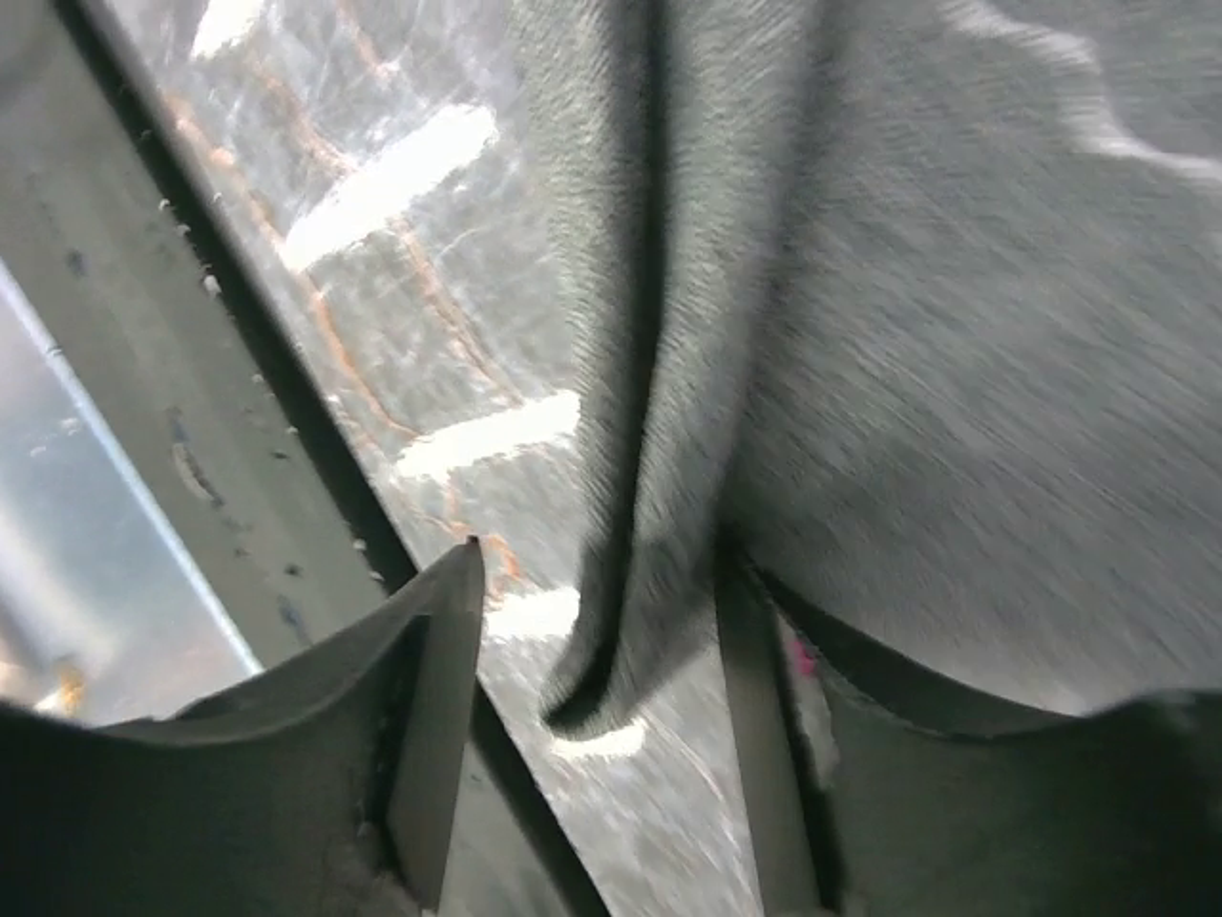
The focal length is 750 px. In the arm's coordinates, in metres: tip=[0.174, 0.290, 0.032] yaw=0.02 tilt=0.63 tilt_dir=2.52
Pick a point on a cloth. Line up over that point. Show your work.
Cloth: at (888, 249)
Where the gripper would land: (654, 506)
Gap right in the picture ≈ 0.041 m
Gap up in the picture ≈ 0.062 m
Picture right, in the arm's axes = (cos(yaw), sin(yaw)) = (cos(0.02), sin(0.02)) = (1.000, 0.020)
Picture up, in the arm's axes = (-sin(yaw), cos(yaw)) = (-0.020, 1.000)
Move = gap right × picture right + gap up × picture up = 0.041 × (1.000, 0.020) + 0.062 × (-0.020, 1.000) = (0.040, 0.063) m
New position = tip + move = (0.174, 0.290) + (0.040, 0.063) = (0.214, 0.353) m
Distance to move = √(0.040² + 0.063²) = 0.075 m
Lined up before the move (within 0.02 m)? 0.075 ≥ 0.02, so no
